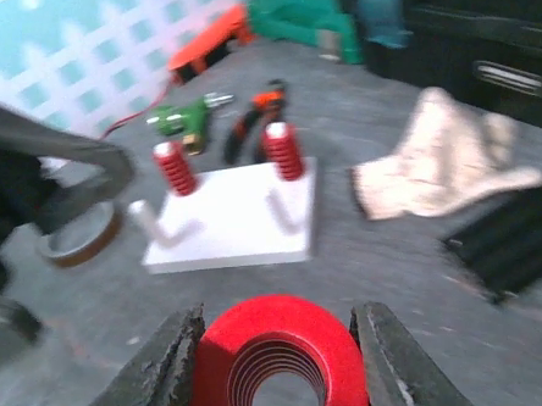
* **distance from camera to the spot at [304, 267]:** 16.0 inches.
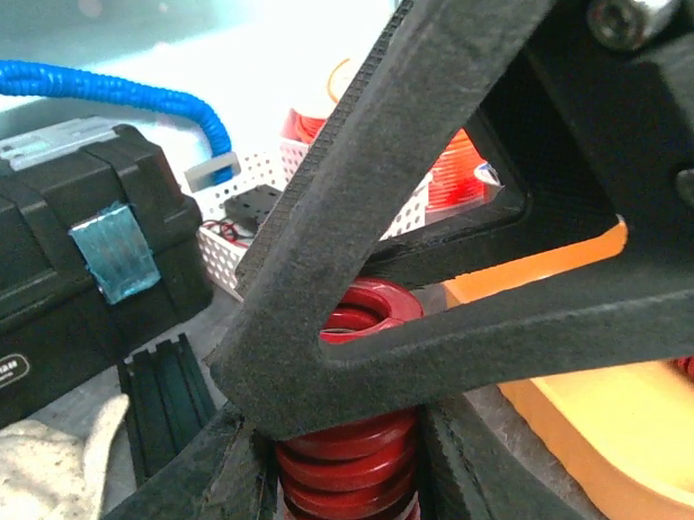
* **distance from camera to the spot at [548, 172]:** 3.9 inches.
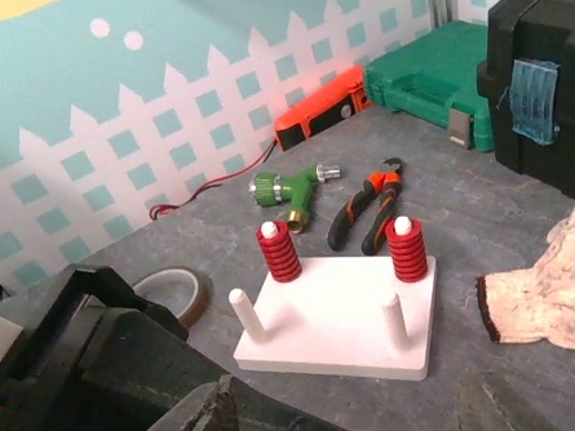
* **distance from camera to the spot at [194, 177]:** 27.8 inches.
